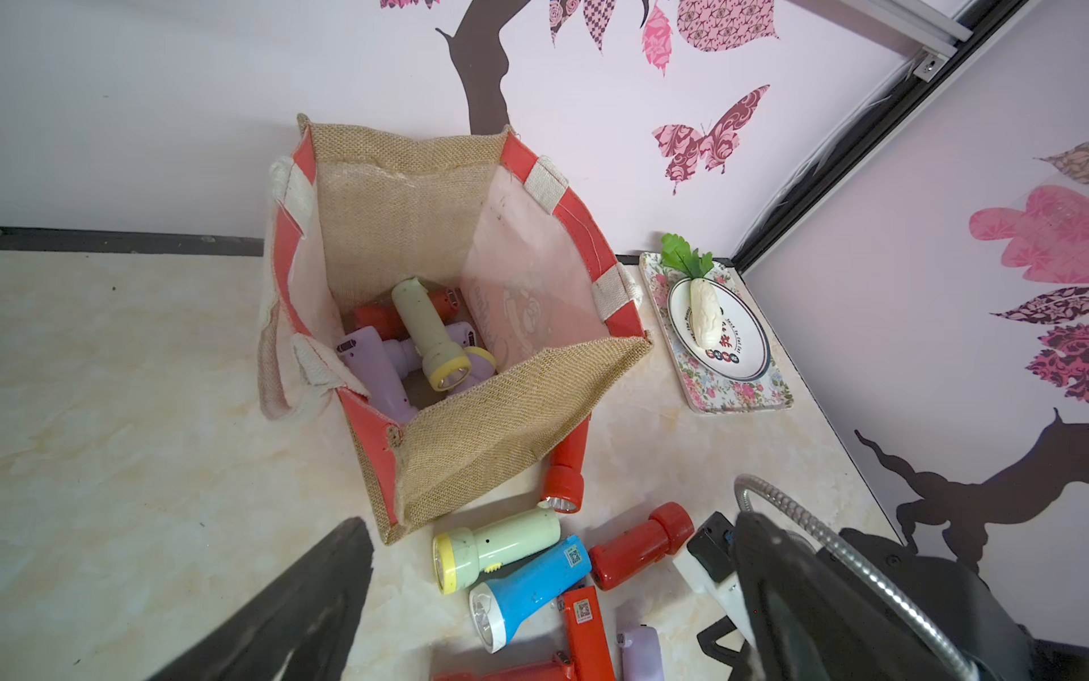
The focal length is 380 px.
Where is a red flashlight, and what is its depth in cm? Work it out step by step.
Location: (618, 559)
Edge pixels: (592, 576), (689, 516)
Apparent size = sqrt((689 - 592)**2 + (576 - 516)**2) = 114 px
True size ~ 12.6 cm
Depth = focal length * true size / apparent size = 380 * 12.6 / 114 = 42.0 cm
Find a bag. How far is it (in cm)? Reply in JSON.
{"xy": [455, 211], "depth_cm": 38.5}
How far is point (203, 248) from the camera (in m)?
0.444
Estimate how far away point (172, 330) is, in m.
0.379
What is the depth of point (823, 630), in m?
0.069
